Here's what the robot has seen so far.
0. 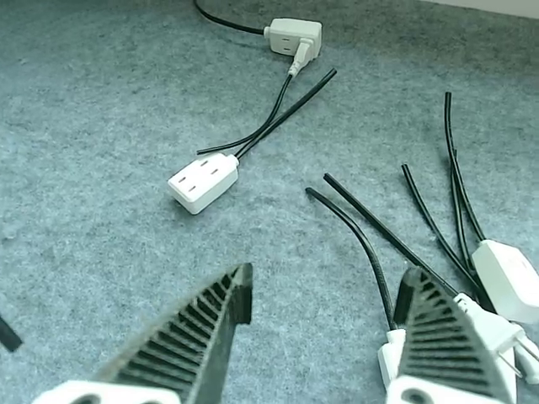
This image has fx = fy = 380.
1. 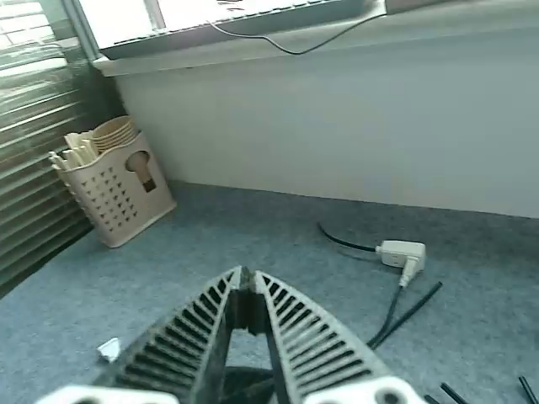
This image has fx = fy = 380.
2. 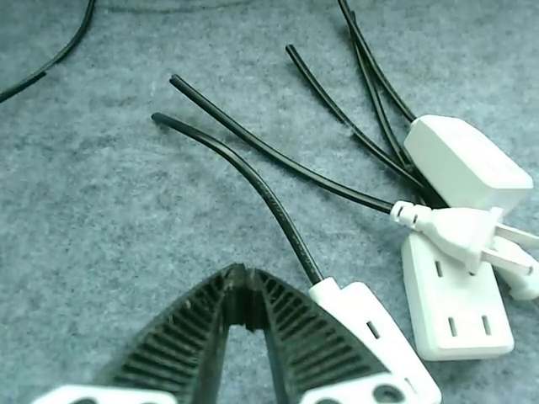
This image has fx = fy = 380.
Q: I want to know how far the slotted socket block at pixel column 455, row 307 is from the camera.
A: 14.4 centimetres.
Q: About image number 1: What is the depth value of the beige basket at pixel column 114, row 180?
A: 63.1 centimetres.
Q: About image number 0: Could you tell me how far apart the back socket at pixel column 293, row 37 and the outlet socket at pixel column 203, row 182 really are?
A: 17.8 centimetres.
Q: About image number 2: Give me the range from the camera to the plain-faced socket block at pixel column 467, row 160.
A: 15.5 centimetres.
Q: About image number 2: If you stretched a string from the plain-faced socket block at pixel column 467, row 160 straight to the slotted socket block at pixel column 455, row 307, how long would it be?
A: 5.9 centimetres.
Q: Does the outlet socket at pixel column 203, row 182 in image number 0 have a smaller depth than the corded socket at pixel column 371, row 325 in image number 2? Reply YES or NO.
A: NO.
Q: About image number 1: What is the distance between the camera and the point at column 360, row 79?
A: 48.8 centimetres.
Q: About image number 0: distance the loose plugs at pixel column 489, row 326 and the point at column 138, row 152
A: 29.0 centimetres.
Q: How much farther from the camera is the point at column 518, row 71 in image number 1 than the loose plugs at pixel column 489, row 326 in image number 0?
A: 17.7 centimetres.
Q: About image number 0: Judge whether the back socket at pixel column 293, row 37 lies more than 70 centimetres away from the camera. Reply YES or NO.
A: NO.
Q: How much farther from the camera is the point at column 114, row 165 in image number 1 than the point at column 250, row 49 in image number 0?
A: 23.9 centimetres.
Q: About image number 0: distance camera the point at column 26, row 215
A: 30.5 centimetres.
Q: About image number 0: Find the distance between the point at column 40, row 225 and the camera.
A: 30.0 centimetres.
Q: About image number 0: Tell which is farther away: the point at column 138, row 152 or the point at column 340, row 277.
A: The point at column 138, row 152.
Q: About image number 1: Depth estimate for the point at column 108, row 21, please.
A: 74.7 centimetres.
